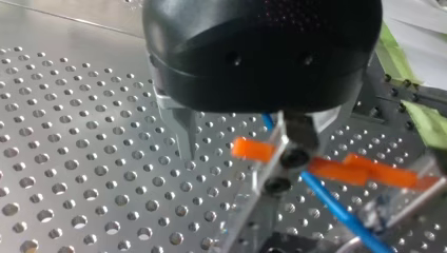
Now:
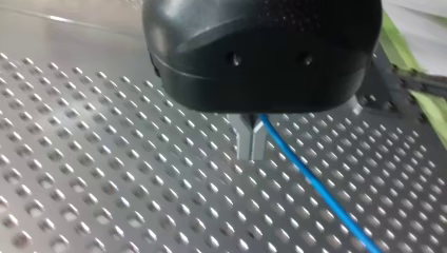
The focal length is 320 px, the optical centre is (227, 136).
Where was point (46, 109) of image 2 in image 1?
[54, 98]
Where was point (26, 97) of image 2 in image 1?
[38, 87]
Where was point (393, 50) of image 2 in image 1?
[389, 61]
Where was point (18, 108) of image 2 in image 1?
[30, 95]
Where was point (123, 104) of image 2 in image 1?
[122, 97]
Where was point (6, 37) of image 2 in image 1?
[26, 35]
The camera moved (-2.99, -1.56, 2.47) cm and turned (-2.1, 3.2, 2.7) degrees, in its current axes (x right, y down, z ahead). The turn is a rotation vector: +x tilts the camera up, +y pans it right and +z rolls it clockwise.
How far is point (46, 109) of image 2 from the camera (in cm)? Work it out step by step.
In image 1: (54, 98)
Lens distortion: small
Without the rotation = (54, 98) rotated by (2.1, -3.2, -2.7) degrees = (27, 94)
Parallax in x = 27 - 46 = -19 px
Pixels from centre = 27 - 227 = -200 px
Depth = (focal length * move right - pixels from centre * move ahead) / parallax = (320 * (-2.99) - (-200) * 2.47) / (-19) = (-956.8 - (-494)) / (-19) = -462.8 / (-19) = 24.4 cm
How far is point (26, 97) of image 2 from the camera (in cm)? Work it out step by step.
In image 1: (38, 87)
Lens distortion: small
Without the rotation = (38, 87) rotated by (2.1, -3.2, -2.7) degrees = (9, 83)
Parallax in x = 9 - 26 = -17 px
Pixels from centre = 9 - 227 = -218 px
Depth = (focal length * move right - pixels from centre * move ahead) / parallax = (320 * (-2.99) - (-218) * 2.47) / (-17) = (-956.8 - (-538.46)) / (-17) = -418.34 / (-17) = 24.6 cm
